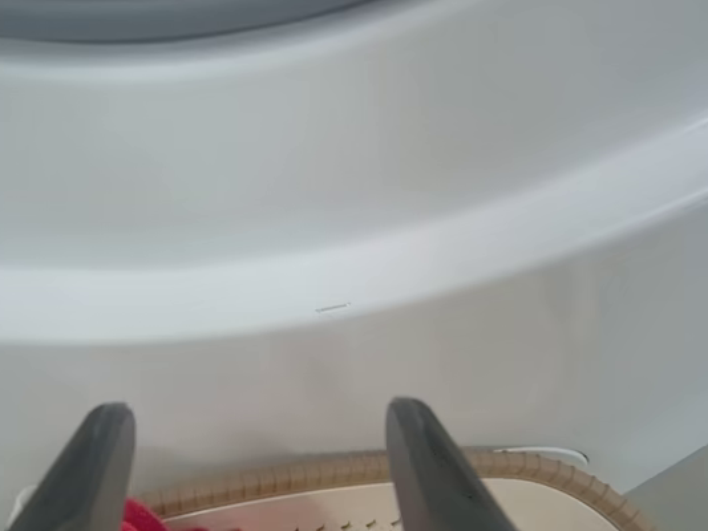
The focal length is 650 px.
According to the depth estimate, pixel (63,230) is 0.158 m from the camera.
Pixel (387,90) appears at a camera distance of 0.149 m.
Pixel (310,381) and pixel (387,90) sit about 0.104 m from each other.
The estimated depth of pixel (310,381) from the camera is 0.214 m.
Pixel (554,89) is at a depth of 0.156 m.
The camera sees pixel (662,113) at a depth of 0.162 m.
